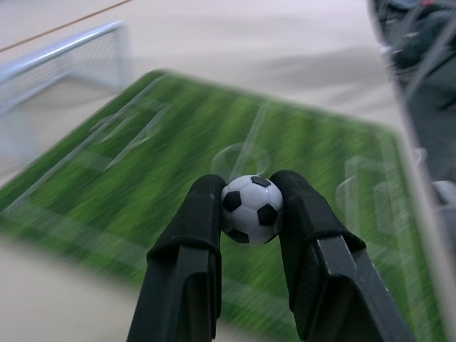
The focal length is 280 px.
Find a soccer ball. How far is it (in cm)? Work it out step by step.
Location: (251, 209)
Edges: (252, 175), (252, 244)
Apparent size = 244 − 175 = 69 px
True size ≈ 2.1 cm
Depth = focal length × true size / apparent size = 280 × 2.1 / 69 = 8.5 cm
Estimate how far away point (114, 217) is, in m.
0.159
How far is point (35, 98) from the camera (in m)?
0.250
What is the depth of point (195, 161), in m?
0.199
